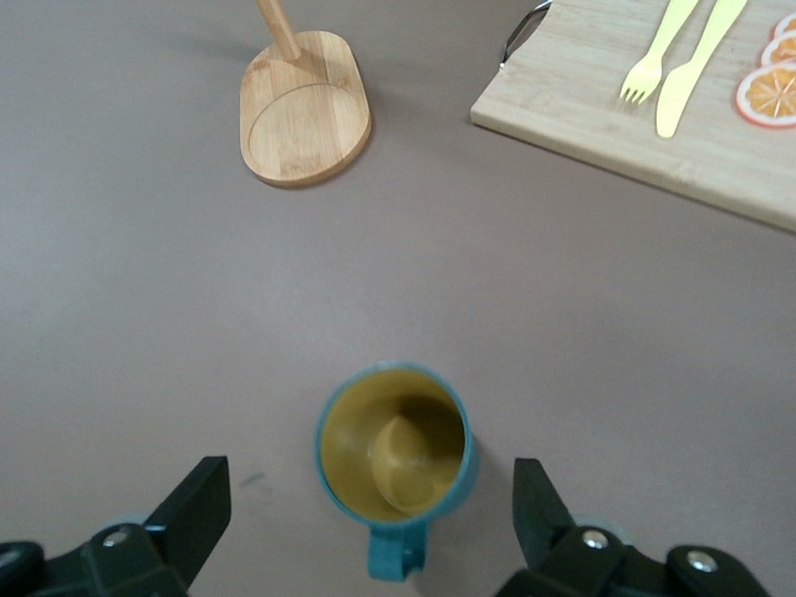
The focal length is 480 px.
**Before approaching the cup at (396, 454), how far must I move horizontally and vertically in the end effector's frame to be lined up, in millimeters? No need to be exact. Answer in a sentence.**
It's 6 mm right and 56 mm down in the gripper's frame.

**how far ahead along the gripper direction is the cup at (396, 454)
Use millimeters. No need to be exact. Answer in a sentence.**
It's 163 mm.

